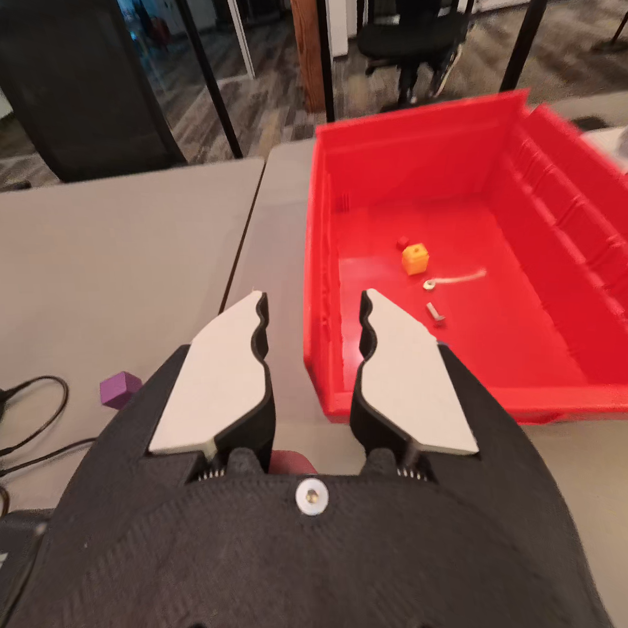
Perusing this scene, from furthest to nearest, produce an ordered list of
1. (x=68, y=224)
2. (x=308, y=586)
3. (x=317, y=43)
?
(x=317, y=43)
(x=68, y=224)
(x=308, y=586)

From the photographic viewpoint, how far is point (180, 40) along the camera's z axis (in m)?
4.546

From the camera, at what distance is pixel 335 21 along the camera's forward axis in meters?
2.727

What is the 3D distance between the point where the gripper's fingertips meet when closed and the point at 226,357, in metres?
0.069

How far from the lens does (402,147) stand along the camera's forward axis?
0.301 metres

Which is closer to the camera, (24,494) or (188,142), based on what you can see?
(24,494)

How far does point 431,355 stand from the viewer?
0.284 feet

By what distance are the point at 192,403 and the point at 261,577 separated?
4.3 centimetres

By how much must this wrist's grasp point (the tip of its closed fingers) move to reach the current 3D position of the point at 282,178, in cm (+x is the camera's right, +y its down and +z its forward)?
(-5.4, -21.9, 30.5)

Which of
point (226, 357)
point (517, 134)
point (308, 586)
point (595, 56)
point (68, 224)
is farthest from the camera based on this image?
point (595, 56)

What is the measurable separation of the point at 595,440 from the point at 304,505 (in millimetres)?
244

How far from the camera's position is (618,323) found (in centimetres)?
17.5

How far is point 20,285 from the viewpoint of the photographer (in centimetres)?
40.8

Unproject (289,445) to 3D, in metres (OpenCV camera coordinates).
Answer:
(-0.020, 0.109, 0.217)

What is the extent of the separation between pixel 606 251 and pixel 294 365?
25.3 cm

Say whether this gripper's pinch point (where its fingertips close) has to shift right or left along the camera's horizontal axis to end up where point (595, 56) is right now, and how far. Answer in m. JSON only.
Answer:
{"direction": "right", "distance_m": 2.206}

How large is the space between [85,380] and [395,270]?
364 mm

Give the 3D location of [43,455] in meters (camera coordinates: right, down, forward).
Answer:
(-0.258, 0.135, 0.251)

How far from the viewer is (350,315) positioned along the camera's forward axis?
271 millimetres

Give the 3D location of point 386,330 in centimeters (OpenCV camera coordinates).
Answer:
(2.7, 0.6, 9.7)

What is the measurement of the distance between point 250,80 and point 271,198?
3722 millimetres

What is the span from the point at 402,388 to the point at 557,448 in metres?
0.196

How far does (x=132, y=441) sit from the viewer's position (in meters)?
0.062

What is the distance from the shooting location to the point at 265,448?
0.681 feet

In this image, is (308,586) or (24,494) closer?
(308,586)

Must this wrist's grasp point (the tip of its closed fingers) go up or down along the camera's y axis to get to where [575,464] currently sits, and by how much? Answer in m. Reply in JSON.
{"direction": "down", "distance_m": 0.112}
